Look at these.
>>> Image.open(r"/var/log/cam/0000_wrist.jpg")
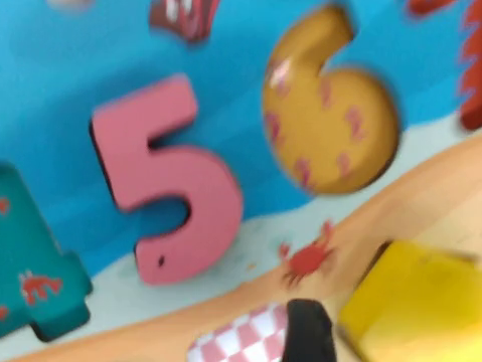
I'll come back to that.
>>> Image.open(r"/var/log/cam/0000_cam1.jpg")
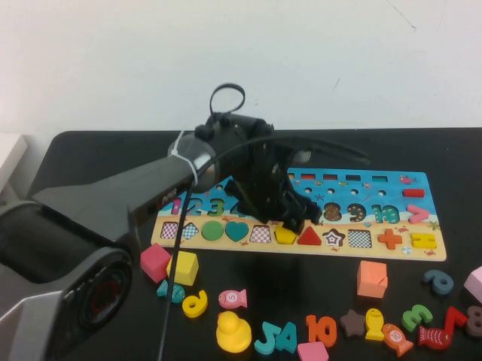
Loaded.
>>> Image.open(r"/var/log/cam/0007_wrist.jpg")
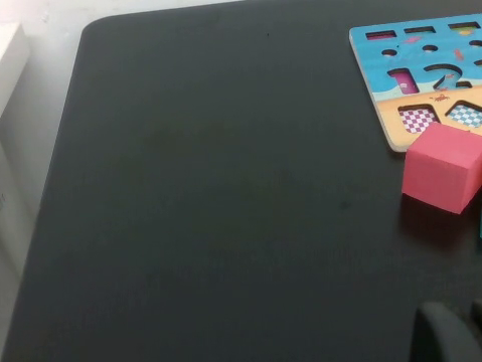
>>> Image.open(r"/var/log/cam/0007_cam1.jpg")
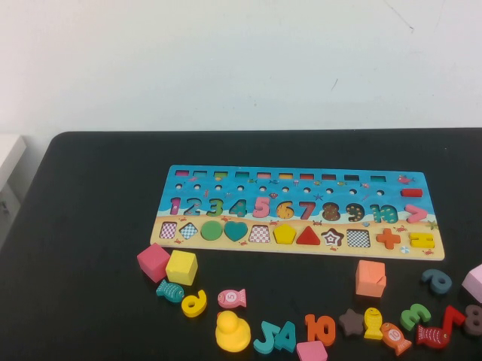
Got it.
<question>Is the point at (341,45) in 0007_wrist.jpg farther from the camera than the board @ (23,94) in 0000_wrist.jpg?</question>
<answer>yes</answer>
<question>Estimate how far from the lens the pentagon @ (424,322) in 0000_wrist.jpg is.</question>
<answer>roughly 13.2cm</answer>
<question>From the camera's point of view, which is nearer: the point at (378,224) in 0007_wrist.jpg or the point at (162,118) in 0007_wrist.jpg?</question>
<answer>the point at (378,224) in 0007_wrist.jpg</answer>
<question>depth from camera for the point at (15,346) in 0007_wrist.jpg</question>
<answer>roughly 32.1cm</answer>
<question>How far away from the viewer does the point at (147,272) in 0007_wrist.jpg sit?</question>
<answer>roughly 35.8cm</answer>
